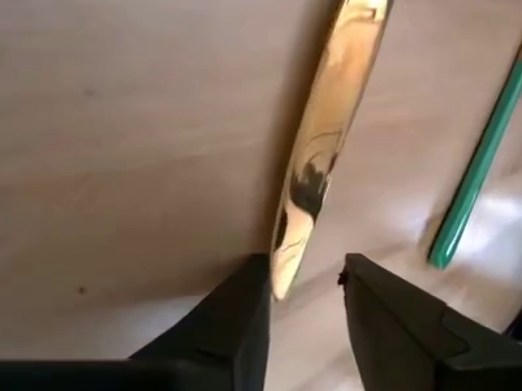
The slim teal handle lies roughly 10.3 centimeters from the fingertips.
